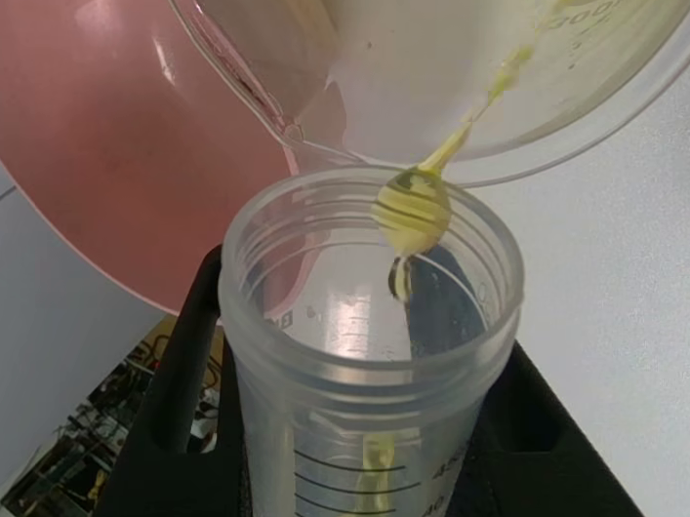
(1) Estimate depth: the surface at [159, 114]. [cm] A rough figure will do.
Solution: approx. 26cm
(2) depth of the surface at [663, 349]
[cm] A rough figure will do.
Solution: approx. 24cm
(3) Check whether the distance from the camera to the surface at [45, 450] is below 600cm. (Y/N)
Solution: Y
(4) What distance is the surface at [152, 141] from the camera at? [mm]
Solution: approx. 263mm
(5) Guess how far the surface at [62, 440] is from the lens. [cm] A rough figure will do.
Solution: approx. 250cm
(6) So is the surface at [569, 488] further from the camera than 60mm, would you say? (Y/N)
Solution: Y
